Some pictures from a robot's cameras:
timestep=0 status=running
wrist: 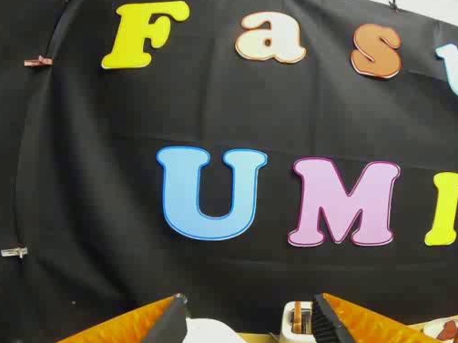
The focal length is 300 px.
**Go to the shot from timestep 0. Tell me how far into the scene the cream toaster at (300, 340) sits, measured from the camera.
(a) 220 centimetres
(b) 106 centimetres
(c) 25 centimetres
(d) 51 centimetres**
(d) 51 centimetres

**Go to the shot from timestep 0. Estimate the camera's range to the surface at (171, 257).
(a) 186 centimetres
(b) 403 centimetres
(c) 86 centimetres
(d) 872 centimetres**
(c) 86 centimetres

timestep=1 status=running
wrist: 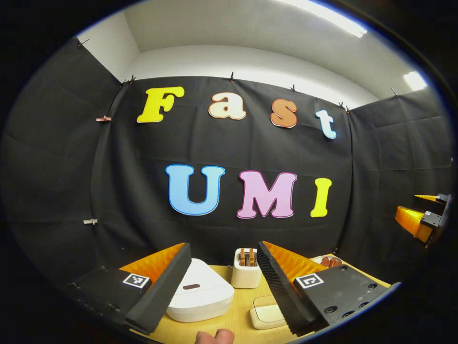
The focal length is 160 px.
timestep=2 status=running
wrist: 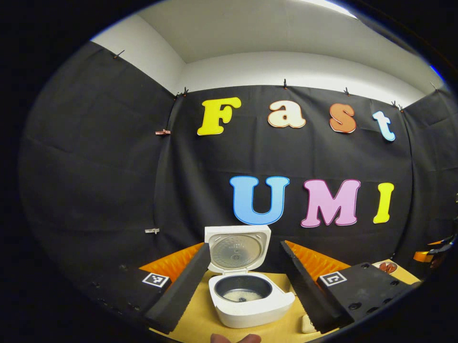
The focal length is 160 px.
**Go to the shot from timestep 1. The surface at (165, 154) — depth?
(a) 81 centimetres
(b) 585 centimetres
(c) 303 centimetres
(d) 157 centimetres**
(a) 81 centimetres

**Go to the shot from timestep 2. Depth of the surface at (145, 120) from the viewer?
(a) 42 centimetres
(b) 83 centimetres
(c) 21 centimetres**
(b) 83 centimetres

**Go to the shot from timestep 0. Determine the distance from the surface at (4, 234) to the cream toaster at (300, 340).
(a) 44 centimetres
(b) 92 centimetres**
(b) 92 centimetres

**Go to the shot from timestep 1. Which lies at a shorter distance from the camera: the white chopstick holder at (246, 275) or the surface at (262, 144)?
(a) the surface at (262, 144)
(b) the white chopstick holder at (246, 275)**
(b) the white chopstick holder at (246, 275)

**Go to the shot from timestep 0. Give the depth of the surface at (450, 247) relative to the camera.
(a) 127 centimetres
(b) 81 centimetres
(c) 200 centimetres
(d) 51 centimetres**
(b) 81 centimetres

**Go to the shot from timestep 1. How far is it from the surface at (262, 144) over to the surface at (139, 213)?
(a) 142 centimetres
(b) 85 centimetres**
(b) 85 centimetres

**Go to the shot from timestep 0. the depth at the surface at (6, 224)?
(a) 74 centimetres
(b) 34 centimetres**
(a) 74 centimetres

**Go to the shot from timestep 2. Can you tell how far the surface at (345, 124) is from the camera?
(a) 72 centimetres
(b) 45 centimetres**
(a) 72 centimetres

